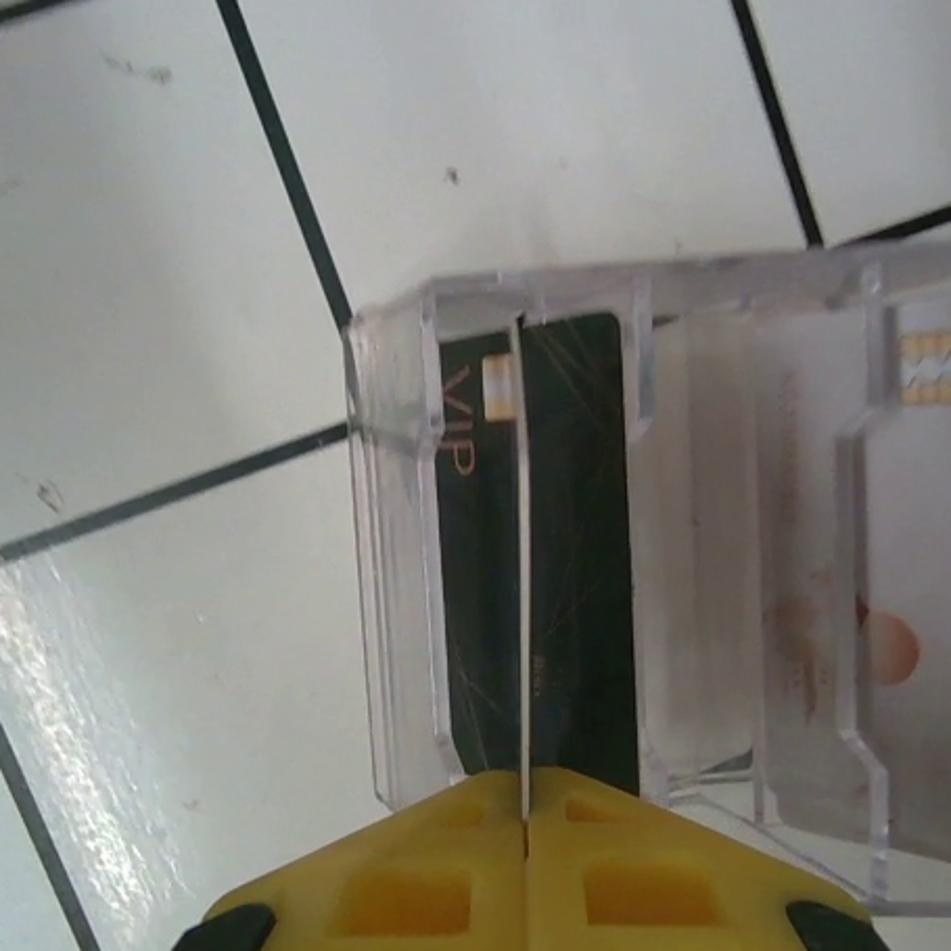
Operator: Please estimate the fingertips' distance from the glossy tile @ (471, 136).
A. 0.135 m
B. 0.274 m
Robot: A
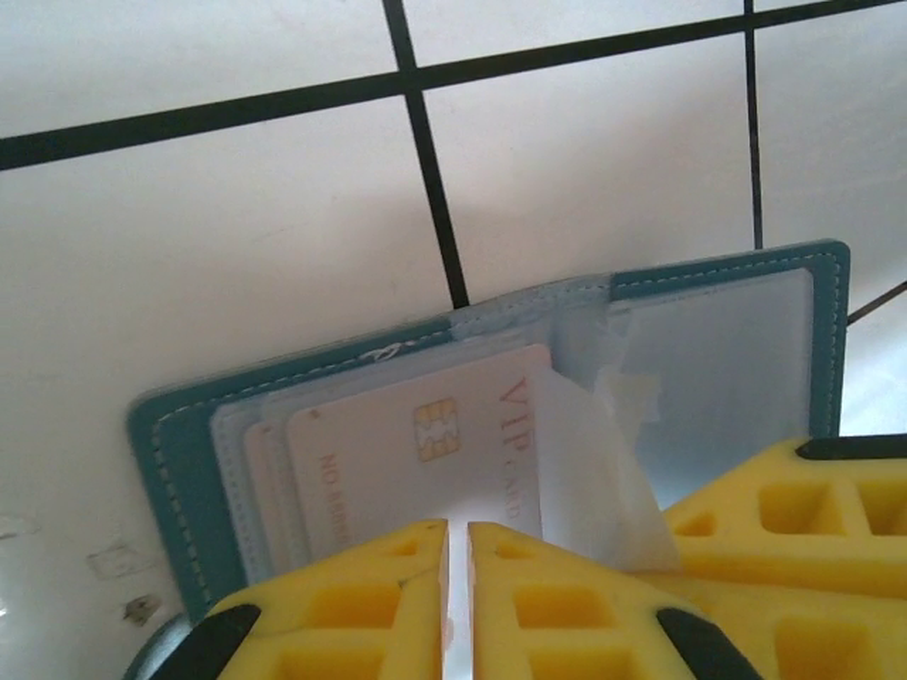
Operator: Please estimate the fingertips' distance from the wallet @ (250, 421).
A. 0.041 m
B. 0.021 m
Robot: A
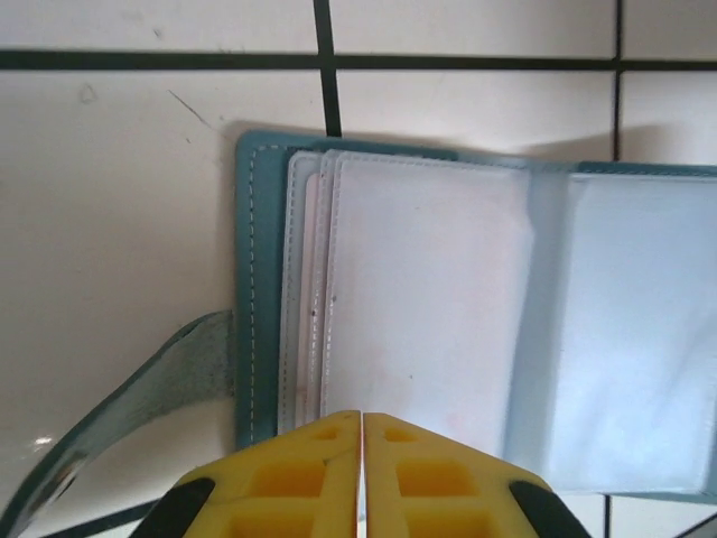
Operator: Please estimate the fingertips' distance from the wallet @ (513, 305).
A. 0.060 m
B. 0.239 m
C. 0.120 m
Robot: A
